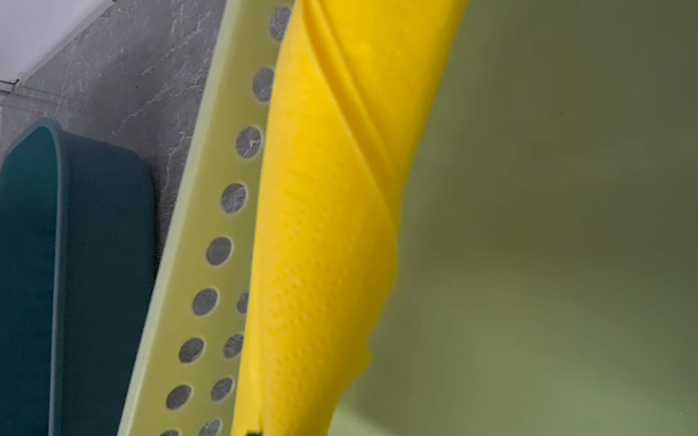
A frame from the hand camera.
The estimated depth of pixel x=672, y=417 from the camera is 11.9 cm.
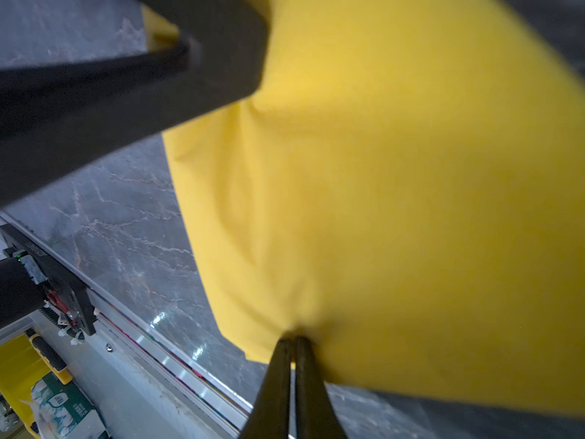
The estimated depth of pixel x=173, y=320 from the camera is 16.1 cm.
